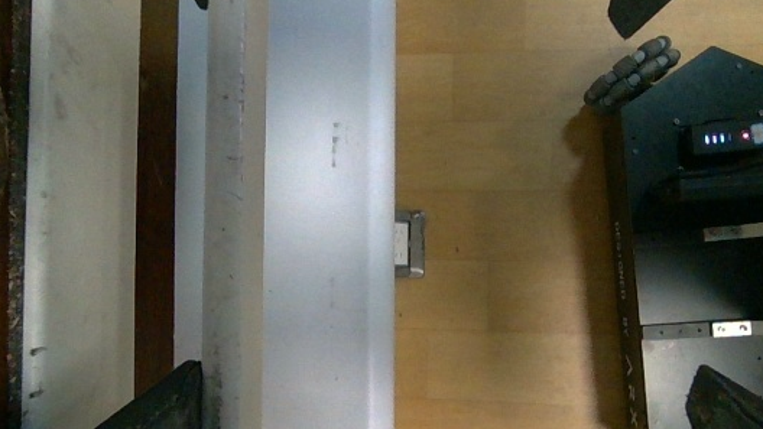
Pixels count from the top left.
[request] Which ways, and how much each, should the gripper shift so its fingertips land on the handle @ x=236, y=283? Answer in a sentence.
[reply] That's 1.3in to the left, 0.8in up and 0.1in forward.
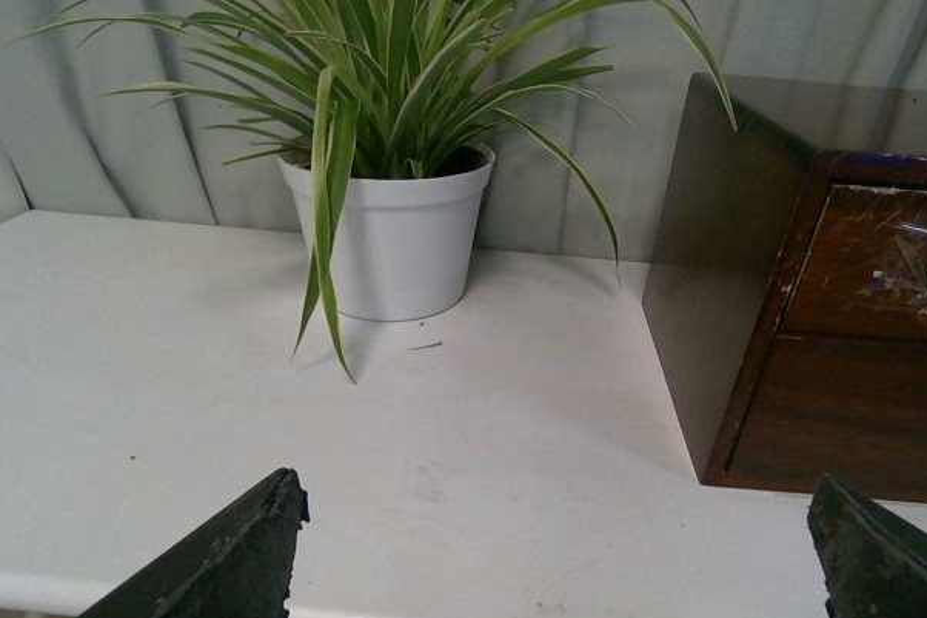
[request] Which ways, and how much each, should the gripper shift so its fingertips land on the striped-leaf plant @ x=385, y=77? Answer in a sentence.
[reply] That's 3.4in to the left, 1.4in up and 16.4in forward.
